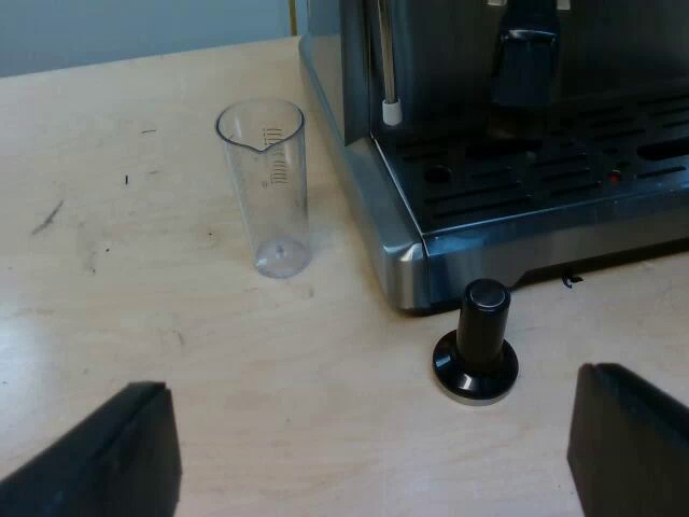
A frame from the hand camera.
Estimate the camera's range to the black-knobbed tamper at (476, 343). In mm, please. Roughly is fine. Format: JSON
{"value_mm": 355}
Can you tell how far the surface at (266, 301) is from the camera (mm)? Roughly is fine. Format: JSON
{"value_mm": 433}
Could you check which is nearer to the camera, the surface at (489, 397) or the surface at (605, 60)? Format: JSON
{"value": "surface at (489, 397)"}
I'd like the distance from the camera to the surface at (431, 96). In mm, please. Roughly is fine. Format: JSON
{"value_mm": 446}
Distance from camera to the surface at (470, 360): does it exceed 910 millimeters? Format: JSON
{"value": false}
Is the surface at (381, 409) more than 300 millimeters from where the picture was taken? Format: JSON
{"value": true}
